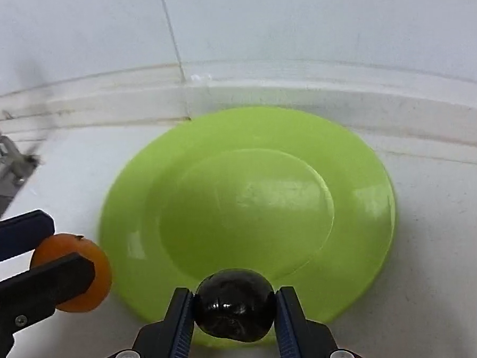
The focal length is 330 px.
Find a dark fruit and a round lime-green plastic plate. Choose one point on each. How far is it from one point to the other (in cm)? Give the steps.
Dark fruit: at (233, 302), depth ~ 10.7 cm
Round lime-green plastic plate: at (280, 194), depth ~ 24.3 cm
Offset across the image ~ 5.5 cm
Depth offset = 24.3 - 10.7 = 13.6 cm
Total distance = sqrt(offset across the image**2 + depth offset**2) = sqrt(5.5**2 + 13.6**2) = 14.7 cm
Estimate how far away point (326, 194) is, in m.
0.235
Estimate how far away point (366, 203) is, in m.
0.213
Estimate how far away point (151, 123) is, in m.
0.346
